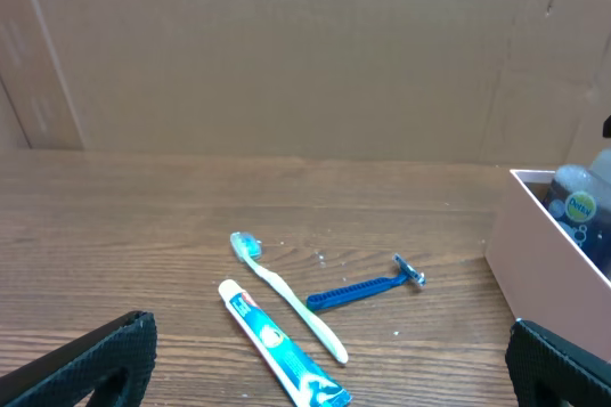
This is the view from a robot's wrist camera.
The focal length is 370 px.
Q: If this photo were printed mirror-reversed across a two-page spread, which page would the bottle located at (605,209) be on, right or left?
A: Left
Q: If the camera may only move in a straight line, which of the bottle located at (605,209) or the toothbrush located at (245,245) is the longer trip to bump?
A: The toothbrush
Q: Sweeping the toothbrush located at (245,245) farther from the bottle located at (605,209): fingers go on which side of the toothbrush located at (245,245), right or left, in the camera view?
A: Right
